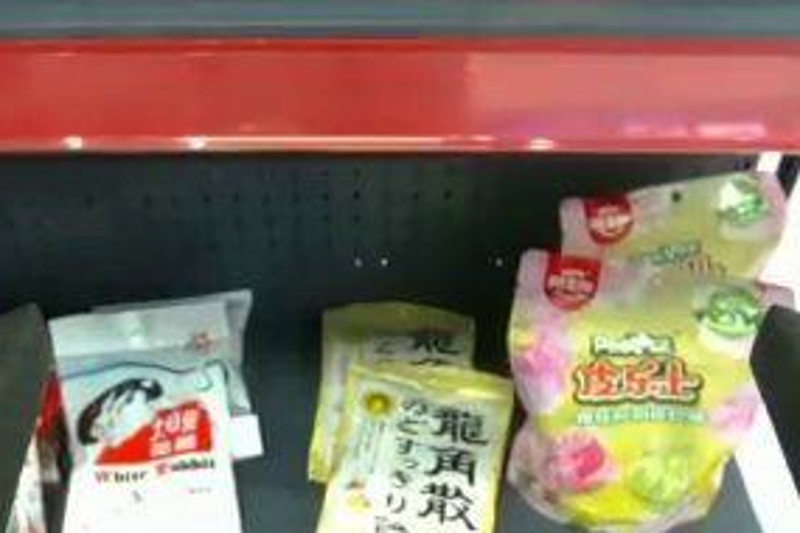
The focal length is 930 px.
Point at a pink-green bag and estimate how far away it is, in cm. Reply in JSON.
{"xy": [644, 371], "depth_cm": 60.6}
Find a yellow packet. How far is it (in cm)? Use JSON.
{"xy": [408, 467], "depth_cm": 69.3}
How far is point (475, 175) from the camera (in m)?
0.751
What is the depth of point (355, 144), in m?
0.351
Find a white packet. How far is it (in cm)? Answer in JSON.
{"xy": [147, 441], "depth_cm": 69.8}
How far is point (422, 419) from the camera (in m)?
0.724
